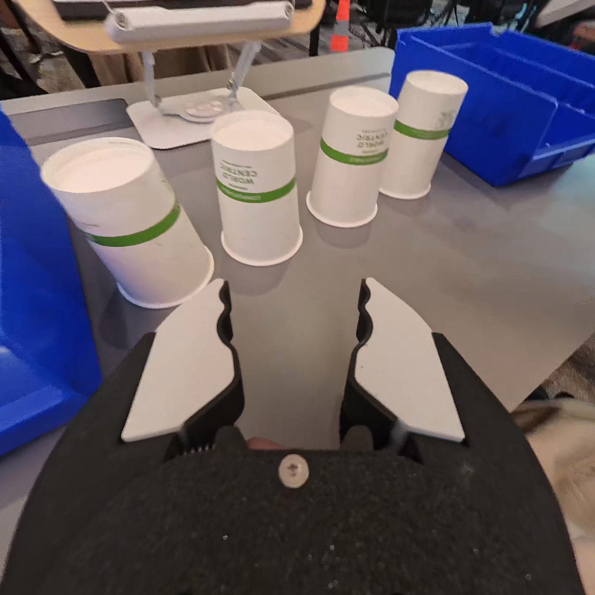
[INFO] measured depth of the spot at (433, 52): 13.8 inches
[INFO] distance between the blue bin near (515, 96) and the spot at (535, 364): 11.9 inches
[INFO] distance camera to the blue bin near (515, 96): 11.4 inches
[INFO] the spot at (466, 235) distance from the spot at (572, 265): 4.5 inches
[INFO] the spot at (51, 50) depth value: 103.0 inches
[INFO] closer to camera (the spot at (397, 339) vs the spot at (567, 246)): the spot at (397, 339)
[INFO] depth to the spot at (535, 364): 8.4 inches
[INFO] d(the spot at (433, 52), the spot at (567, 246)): 12.4 inches
